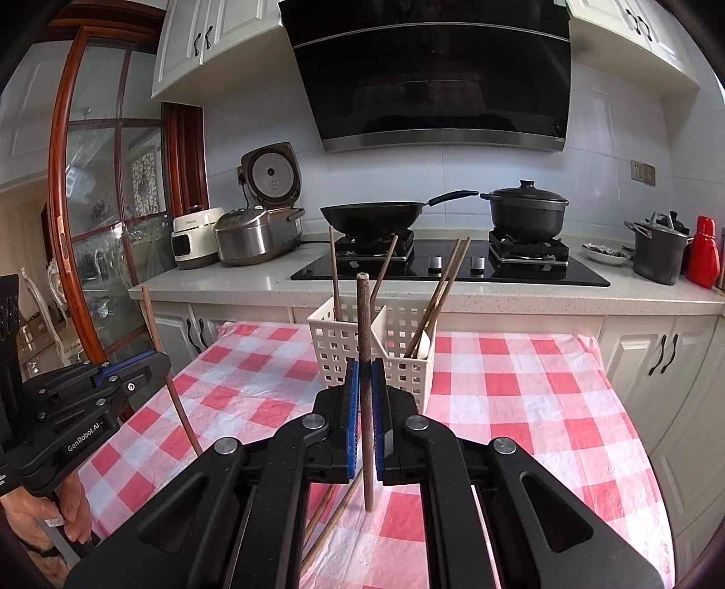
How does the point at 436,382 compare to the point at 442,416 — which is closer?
the point at 442,416

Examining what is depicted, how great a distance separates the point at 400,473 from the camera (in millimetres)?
62

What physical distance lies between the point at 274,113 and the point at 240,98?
0.24 metres

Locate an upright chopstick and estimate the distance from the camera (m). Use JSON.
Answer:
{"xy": [365, 326], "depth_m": 0.123}

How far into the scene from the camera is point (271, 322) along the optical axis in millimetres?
674

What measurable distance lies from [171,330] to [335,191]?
84.1 cm

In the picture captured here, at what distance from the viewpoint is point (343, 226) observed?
763mm

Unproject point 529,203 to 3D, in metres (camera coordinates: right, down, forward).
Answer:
(0.412, -0.239, 0.582)

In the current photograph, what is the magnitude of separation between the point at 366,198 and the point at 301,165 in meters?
0.32

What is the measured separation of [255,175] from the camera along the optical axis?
3.368 ft

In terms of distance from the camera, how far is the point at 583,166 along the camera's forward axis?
0.77 m

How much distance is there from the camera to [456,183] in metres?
0.95

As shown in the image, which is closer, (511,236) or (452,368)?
(452,368)

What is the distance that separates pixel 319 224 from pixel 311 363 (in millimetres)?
799

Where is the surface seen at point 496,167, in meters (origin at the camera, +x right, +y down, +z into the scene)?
(0.499, -0.499, 0.889)

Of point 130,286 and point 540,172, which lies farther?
point 130,286

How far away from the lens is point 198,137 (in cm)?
108.6

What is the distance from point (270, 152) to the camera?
37.29 inches
